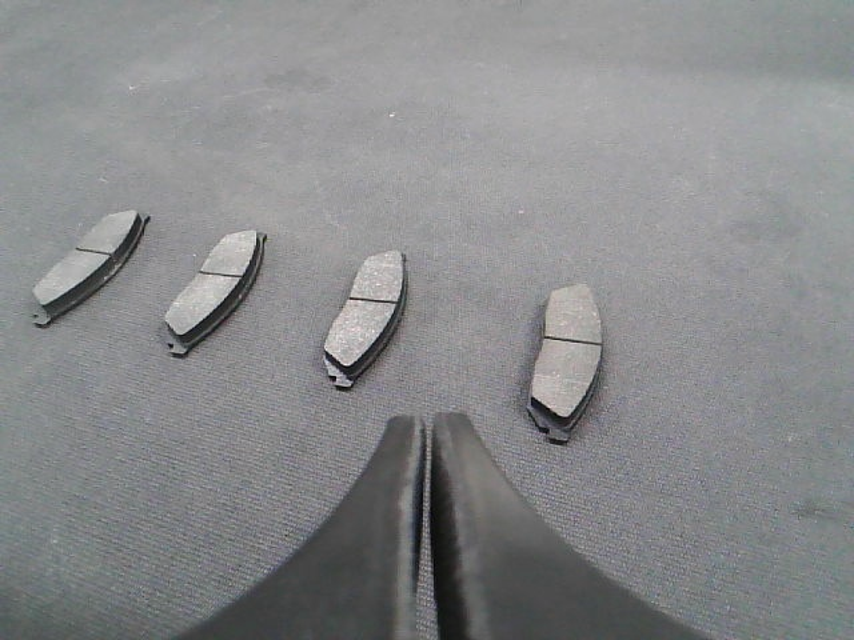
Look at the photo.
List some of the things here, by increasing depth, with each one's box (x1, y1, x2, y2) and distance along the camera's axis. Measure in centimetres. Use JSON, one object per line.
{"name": "gray brake pad", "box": [527, 284, 602, 443], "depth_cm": 36.1}
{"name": "gray brake pad", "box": [324, 251, 407, 388], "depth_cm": 40.6}
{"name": "gray brake pad", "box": [165, 231, 267, 356], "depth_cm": 44.4}
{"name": "gray brake pad", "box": [33, 211, 149, 327], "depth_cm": 46.9}

